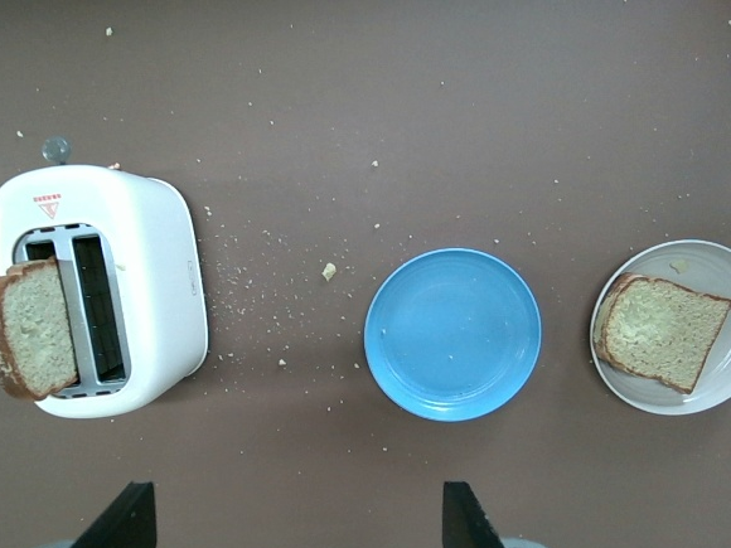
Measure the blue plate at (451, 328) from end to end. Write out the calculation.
Actual size ≈ 19.6 cm
Edges: (364, 335), (540, 335)
Apparent size = 540 − 364 = 176 px
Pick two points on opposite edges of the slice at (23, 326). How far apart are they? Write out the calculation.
Actual size ≈ 10.5 cm
Edges: (12, 267), (38, 400)
Apparent size = √((38 − 12)² + (400 − 267)²) = 136 px
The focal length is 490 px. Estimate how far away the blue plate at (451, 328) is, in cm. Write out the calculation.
Distance from the camera = focal length × actual size ÷ apparent size = 490 × 19.6 ÷ 176 = 54.6 cm
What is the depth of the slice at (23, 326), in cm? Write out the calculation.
Distance from the camera = focal length × actual size ÷ apparent size = 490 × 10.5 ÷ 136 = 37.8 cm
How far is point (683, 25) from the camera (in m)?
0.518
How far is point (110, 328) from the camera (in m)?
0.442
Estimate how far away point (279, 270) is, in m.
0.567
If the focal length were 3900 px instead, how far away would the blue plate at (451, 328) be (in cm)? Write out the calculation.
Distance from the camera = focal length × actual size ÷ apparent size = 3900 × 19.6 ÷ 176 = 434.3 cm
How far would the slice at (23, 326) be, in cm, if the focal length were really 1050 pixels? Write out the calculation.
Distance from the camera = focal length × actual size ÷ apparent size = 1050 × 10.5 ÷ 136 = 81.1 cm
